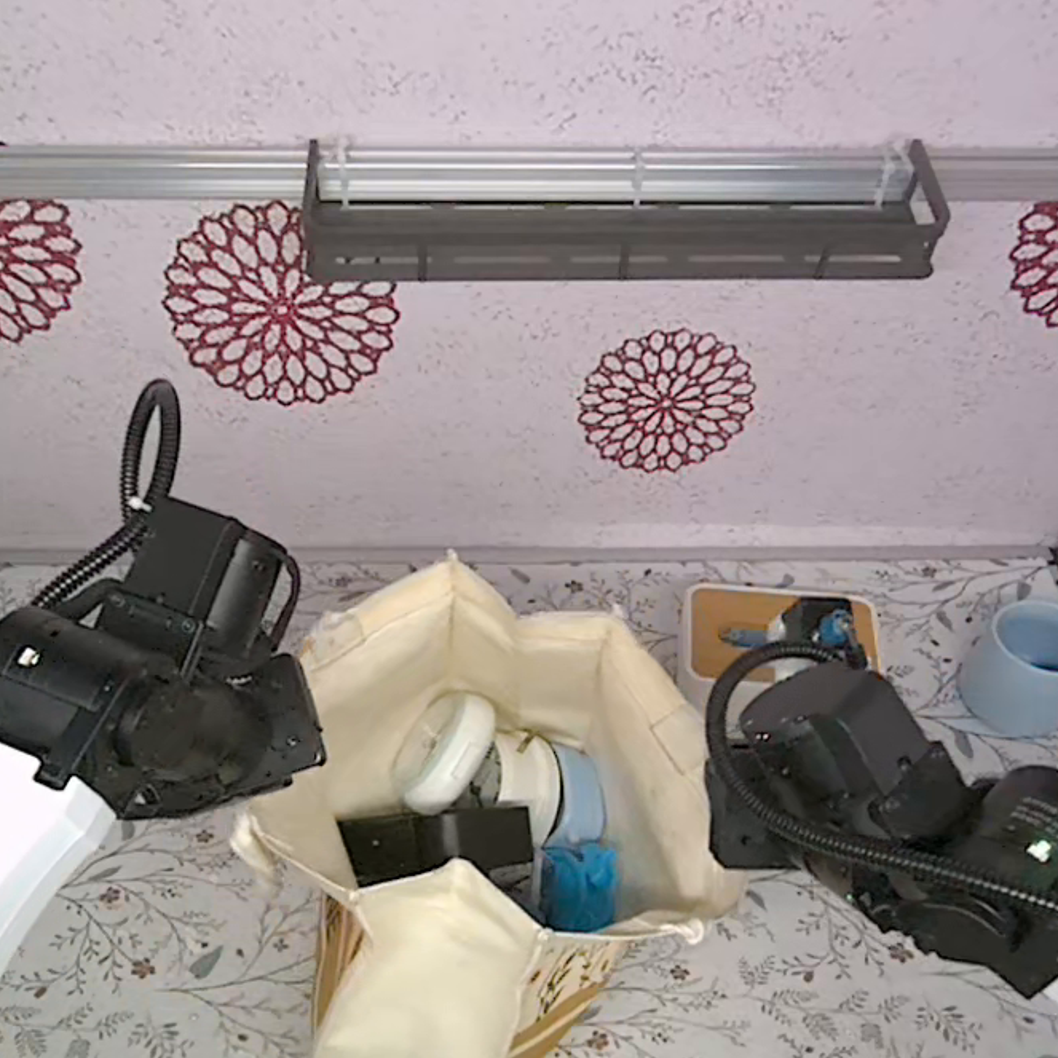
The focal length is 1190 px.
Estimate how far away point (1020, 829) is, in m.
0.48
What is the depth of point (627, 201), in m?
0.94
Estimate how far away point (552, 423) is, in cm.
116.1
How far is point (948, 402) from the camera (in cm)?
114.4
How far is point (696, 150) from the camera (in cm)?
94.0
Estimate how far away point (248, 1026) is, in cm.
91.6
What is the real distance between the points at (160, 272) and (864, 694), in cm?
76.9
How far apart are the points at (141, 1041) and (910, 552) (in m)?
0.89
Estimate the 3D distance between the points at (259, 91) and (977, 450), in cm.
75.2
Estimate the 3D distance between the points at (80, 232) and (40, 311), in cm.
9.3
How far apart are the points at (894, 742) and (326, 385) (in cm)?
75.2
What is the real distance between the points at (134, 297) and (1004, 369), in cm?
80.4
